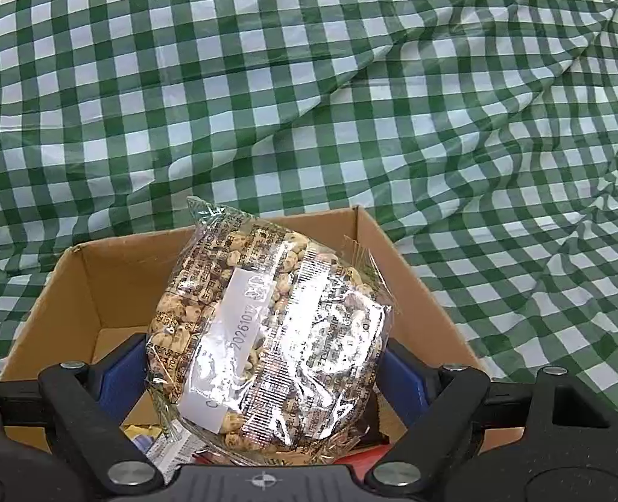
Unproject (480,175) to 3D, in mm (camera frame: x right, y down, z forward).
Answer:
(255, -109, 629)

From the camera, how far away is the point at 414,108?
0.646 meters

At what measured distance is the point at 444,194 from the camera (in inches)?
24.31

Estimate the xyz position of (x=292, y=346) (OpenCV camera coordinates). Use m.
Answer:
(-0.004, 0.025, 0.115)

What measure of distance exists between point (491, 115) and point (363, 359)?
63.9cm

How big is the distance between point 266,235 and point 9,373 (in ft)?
0.748

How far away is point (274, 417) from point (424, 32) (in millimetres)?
665

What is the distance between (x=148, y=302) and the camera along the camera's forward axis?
425 mm

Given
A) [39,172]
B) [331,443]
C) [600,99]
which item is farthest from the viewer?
[600,99]

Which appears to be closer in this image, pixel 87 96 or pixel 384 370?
pixel 384 370

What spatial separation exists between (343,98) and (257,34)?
0.155 meters

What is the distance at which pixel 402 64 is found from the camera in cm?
63.0

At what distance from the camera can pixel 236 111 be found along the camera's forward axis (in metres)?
0.597

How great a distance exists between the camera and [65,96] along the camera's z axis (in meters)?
0.553

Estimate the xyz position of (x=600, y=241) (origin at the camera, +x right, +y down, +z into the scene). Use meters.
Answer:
(0.441, -0.011, 0.577)

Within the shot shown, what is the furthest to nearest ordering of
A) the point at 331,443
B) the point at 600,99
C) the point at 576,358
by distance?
the point at 600,99, the point at 576,358, the point at 331,443

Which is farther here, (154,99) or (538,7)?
(538,7)

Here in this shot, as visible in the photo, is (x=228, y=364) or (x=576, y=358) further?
(x=576, y=358)

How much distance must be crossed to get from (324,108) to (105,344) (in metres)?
0.430

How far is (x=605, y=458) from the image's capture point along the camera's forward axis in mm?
55

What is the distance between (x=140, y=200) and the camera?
585 millimetres

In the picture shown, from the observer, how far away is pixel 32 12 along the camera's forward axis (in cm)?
51.6

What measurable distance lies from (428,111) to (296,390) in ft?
2.037
